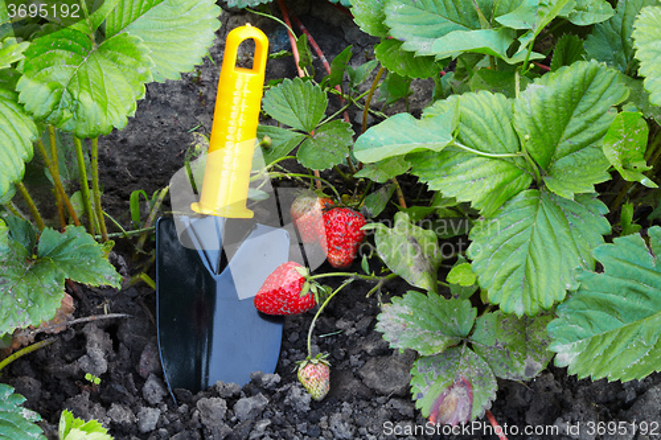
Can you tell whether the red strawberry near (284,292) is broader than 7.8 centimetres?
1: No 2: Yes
1
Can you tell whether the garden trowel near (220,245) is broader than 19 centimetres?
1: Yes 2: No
2
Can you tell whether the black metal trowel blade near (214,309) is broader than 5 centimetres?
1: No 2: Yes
2
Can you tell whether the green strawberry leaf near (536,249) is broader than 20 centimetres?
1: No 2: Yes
1
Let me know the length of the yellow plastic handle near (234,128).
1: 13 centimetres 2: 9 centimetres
1
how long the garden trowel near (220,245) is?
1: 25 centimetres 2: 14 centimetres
1
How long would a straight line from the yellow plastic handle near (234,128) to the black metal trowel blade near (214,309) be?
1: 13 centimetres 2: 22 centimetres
1
